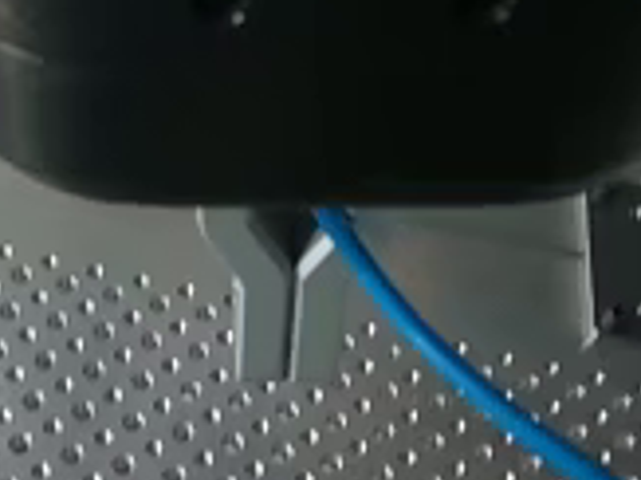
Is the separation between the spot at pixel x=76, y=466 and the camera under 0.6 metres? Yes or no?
yes

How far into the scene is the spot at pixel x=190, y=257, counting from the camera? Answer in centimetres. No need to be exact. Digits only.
52

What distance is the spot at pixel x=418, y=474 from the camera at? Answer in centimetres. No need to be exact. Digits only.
47

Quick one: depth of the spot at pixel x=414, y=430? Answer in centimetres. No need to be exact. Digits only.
49

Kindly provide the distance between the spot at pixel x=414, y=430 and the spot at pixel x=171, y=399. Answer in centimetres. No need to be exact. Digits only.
10

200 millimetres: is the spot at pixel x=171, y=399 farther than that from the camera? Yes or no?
yes

